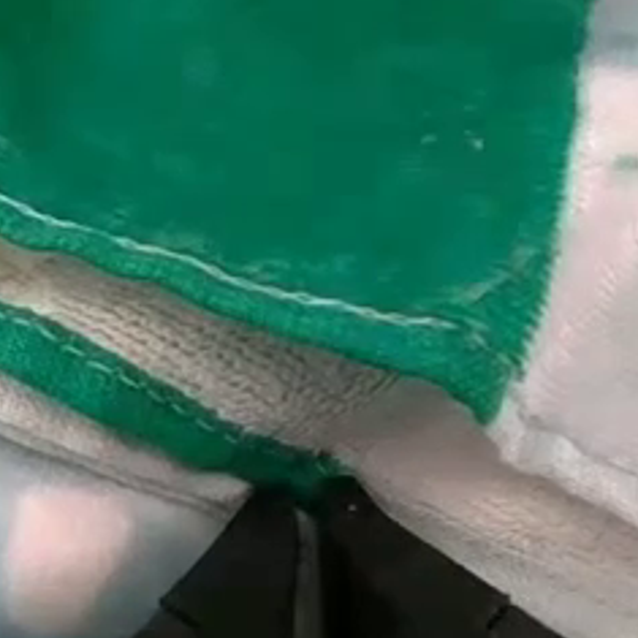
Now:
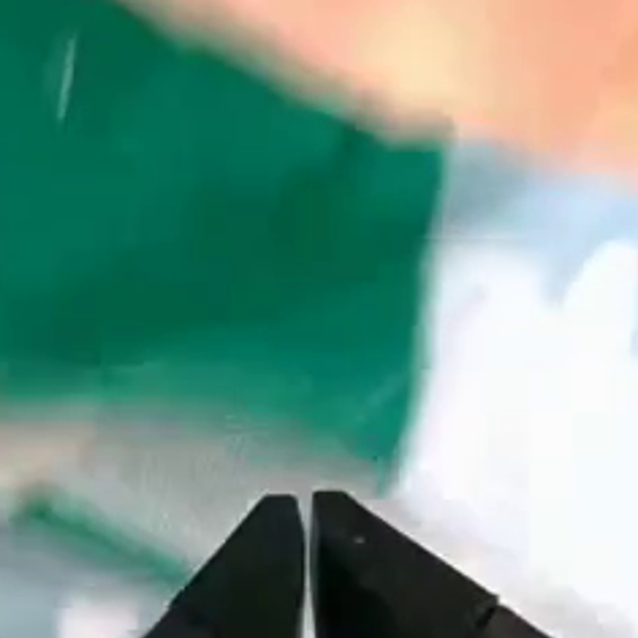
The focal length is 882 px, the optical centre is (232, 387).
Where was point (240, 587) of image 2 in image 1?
on the gripper
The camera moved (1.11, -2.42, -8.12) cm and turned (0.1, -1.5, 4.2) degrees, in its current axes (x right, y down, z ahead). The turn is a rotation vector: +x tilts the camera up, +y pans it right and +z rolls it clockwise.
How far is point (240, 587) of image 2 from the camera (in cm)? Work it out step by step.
Match in image 1: it moves with the camera, so can't triangulate
Estimated depth ≈ 7.8 cm
